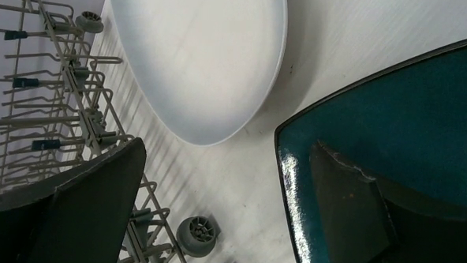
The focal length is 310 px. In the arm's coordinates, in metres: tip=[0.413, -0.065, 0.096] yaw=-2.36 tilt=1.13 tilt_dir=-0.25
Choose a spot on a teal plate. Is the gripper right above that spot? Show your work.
Teal plate: pixel (412, 122)
Spot straight below the gripper: (299, 141)
Offset right in the image ≈ 0.062 m
Offset up in the image ≈ 0.013 m
Image right, in the arm's axes = (cos(yaw), sin(yaw)) = (cos(-2.36), sin(-2.36)) = (-0.710, -0.704)
Image up, in the arm's axes = (-sin(yaw), cos(yaw)) = (0.704, -0.710)
Move = offset right * image right + offset up * image up = 0.062 * (-0.710, -0.704) + 0.013 * (0.704, -0.710) = (-0.035, -0.053) m
Target = tip + move = (0.413, -0.065) + (-0.035, -0.053) = (0.378, -0.118) m
Length of the move = sqrt((-0.035)^2 + (-0.053)^2) = 0.064 m
Lined up (within 0.02 m)? 0.064 >= 0.02, so no
